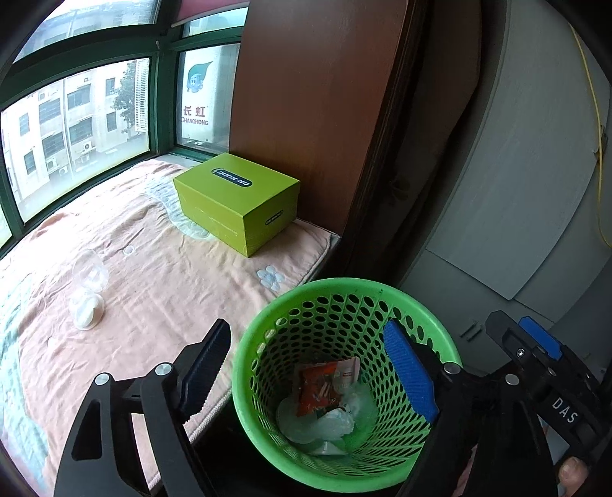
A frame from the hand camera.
> How far apart are the point at (492, 282) and the point at (376, 96) in real space, point to point? In centimeters, please. Round it.
About 62 cm.
> Need depth of the point at (278, 431) from the camera. In centimeters, please. Round it.
About 29 cm.
> depth from camera for the point at (250, 171)
In centimeters, please. Round it.
About 41 cm.
